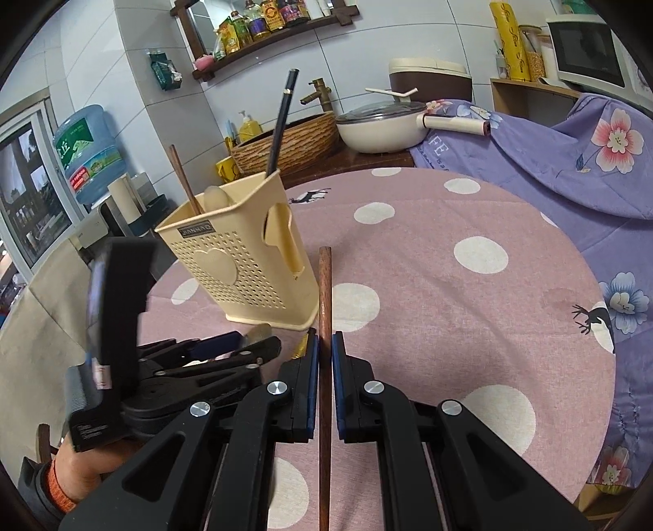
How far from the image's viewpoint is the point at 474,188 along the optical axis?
37.8 centimetres

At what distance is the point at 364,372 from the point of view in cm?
9.2

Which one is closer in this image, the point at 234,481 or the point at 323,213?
the point at 234,481

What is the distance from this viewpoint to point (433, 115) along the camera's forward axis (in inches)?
20.27

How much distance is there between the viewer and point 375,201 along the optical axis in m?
0.43

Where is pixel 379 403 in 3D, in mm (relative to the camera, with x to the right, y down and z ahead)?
(17, 41, 72)

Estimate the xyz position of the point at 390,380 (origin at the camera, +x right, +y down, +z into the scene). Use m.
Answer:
(0.054, 0.089, 0.195)

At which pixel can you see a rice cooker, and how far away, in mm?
(429, 78), 571 mm

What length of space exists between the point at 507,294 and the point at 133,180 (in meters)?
1.14

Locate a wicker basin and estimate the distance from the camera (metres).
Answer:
[294, 143], 0.653 metres

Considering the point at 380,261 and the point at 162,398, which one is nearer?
the point at 162,398

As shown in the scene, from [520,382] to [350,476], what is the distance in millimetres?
155

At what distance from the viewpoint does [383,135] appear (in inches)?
22.57

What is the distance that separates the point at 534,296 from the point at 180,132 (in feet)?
3.79

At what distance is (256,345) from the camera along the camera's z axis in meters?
0.19

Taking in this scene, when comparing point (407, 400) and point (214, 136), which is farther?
point (214, 136)

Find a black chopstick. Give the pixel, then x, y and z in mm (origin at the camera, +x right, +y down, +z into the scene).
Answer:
(282, 123), at (-38, -130, 184)

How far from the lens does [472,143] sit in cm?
48.4

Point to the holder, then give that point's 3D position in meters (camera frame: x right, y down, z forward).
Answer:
(245,262), at (-0.071, -0.012, 0.212)

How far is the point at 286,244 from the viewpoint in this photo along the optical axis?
0.24 meters

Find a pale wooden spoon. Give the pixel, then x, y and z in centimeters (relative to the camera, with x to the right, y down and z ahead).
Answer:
[216,198], at (-12.2, -8.6, 25.3)

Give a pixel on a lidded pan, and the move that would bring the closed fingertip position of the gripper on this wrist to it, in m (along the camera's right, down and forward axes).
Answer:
(380, 127), offset (0.138, -0.418, 0.427)

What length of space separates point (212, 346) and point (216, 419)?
15.6 centimetres
